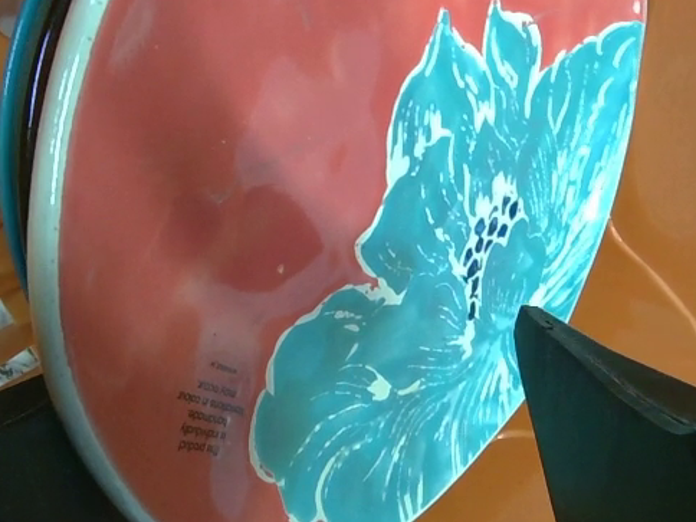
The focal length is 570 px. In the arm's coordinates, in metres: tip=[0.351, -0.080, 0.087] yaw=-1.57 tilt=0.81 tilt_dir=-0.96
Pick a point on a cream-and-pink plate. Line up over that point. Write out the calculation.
Cream-and-pink plate: at (334, 134)
Where the gripper would land: (351, 320)
Gap right in the picture ≈ -0.007 m
Gap up in the picture ≈ 0.051 m
Picture right, in the arm's axes = (cos(yaw), sin(yaw)) = (cos(-1.57), sin(-1.57)) = (0.001, -1.000)
Picture up, in the arm's axes = (-sin(yaw), cos(yaw)) = (1.000, 0.001)
Move = gap right × picture right + gap up × picture up = -0.007 × (0.001, -1.000) + 0.051 × (1.000, 0.001) = (0.051, 0.007) m
New position = tip + move = (0.351, -0.080) + (0.051, 0.007) = (0.402, -0.073) m
Length of the move = √(0.051² + 0.007²) = 0.051 m
Lined up to begin with (within 0.02 m)? 0.051 ≥ 0.02, so no
